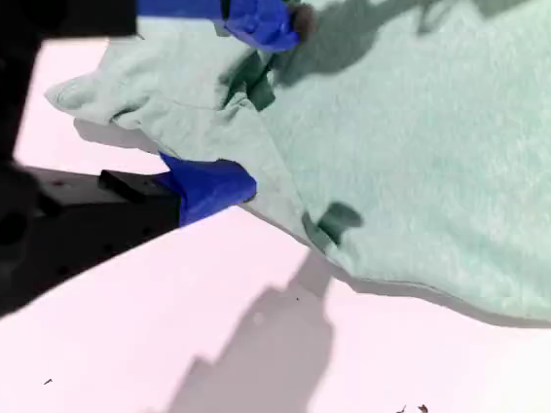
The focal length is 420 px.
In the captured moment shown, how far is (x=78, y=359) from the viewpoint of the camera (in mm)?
201

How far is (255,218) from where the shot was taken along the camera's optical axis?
17.9cm

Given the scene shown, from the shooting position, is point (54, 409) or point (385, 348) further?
point (54, 409)

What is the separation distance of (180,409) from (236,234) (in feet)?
0.25

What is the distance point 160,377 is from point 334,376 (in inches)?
2.99

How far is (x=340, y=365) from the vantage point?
145 millimetres

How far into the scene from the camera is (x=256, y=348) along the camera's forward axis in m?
0.16

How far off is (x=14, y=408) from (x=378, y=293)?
7.33 inches

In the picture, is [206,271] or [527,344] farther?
[206,271]

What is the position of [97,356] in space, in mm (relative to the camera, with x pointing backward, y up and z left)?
(-197, -74, 79)

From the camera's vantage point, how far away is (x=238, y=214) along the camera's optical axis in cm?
18.4

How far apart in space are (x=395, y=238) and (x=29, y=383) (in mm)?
191

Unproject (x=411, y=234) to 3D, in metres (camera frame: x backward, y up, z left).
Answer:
(-0.131, -0.010, -0.043)

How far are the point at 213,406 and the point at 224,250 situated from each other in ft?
0.21

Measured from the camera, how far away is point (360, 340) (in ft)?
0.47

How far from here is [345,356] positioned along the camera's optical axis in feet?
0.48

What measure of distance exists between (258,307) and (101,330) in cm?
8.3

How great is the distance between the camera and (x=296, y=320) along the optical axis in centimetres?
15.7

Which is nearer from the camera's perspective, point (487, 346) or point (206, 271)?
point (487, 346)

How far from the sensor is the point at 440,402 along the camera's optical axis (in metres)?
0.13

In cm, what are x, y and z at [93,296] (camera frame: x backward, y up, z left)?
(-20.9, -4.7, 8.7)
